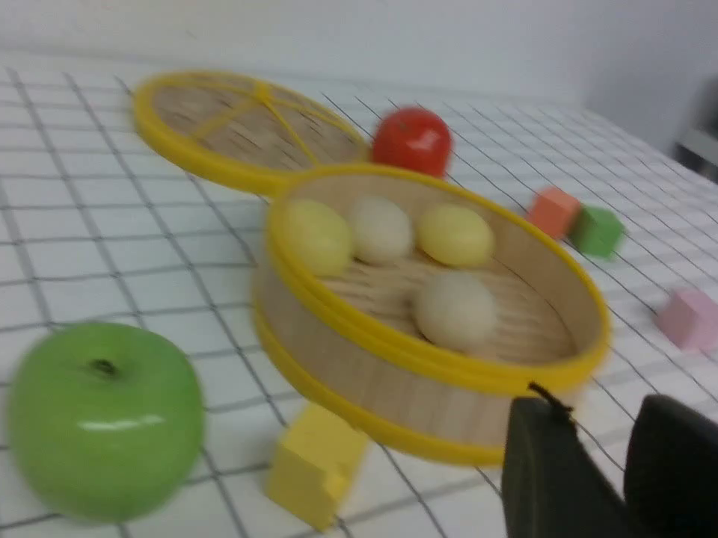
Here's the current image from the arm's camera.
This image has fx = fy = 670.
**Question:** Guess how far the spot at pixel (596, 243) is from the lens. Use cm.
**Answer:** 63.2 cm

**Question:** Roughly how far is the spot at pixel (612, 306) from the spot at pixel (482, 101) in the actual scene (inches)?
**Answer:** 19.4 in

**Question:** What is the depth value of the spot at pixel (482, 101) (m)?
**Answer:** 0.980 m

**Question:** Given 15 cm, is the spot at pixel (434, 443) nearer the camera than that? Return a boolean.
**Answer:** False

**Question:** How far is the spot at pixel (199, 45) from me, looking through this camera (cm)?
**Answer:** 71.1 cm

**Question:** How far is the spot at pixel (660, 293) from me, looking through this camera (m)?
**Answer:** 0.620 m

